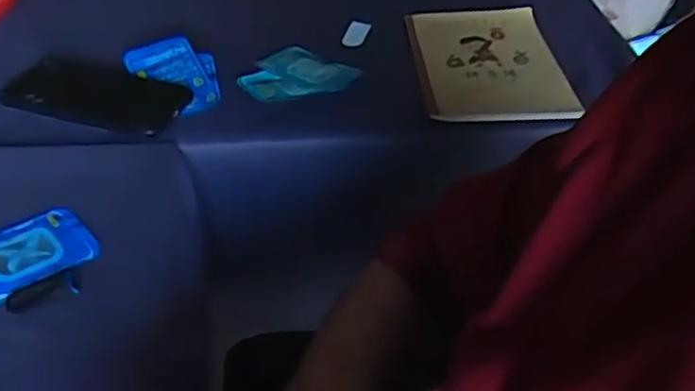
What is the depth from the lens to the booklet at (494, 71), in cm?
66.3
